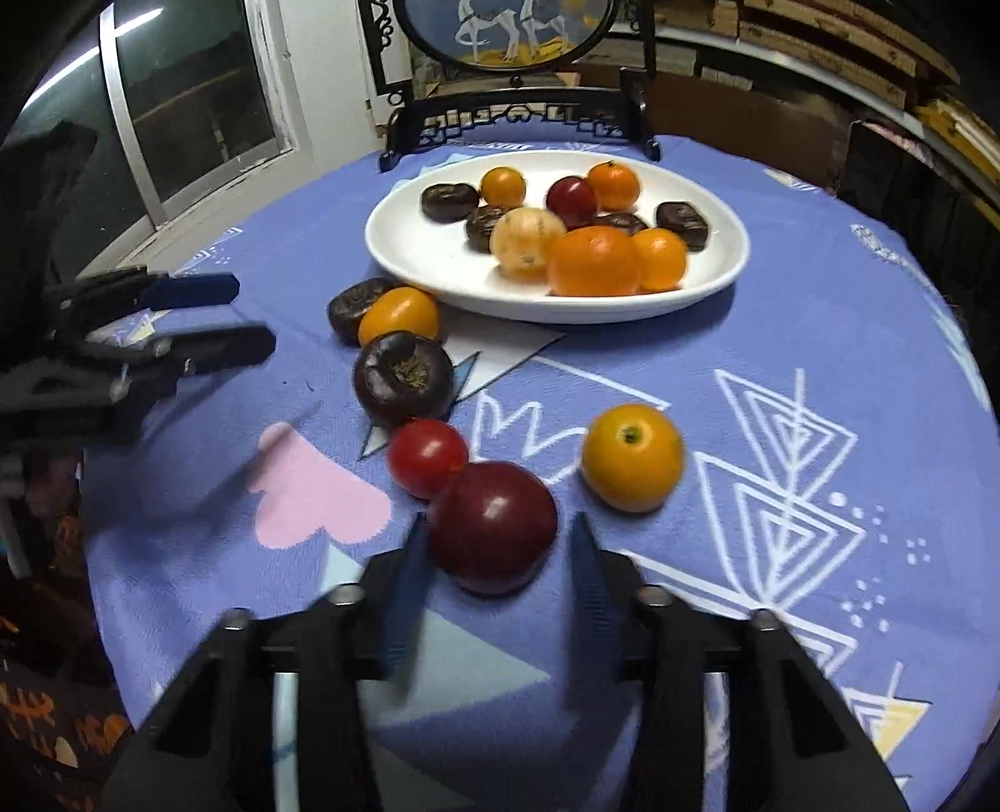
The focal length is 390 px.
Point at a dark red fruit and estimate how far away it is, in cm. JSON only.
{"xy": [494, 519], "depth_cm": 10.0}
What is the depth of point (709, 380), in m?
0.162
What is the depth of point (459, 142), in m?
0.467
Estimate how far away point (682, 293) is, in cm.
14.9
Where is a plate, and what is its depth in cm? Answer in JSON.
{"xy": [429, 255], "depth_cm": 23.4}
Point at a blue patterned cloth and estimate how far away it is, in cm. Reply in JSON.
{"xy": [824, 393], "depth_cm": 15.0}
